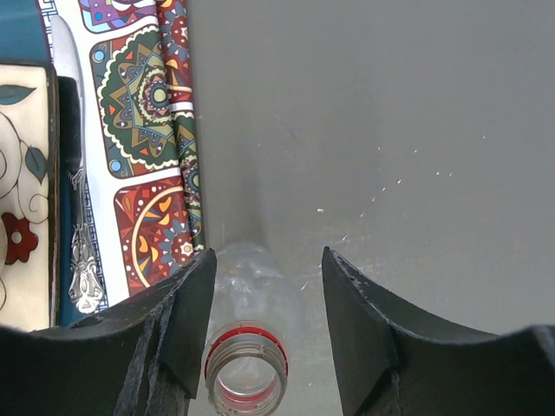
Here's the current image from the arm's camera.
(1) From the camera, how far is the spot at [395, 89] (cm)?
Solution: ~27.2 centimeters.
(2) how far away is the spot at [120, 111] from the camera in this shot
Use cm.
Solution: ~26.1 centimeters.
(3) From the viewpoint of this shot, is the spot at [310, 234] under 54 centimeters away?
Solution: Yes.
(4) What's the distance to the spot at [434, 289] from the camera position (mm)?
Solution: ~271 millimeters.
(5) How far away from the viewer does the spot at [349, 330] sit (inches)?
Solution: ~3.9 inches.
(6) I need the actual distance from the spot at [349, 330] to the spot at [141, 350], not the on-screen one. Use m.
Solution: ~0.059 meters.
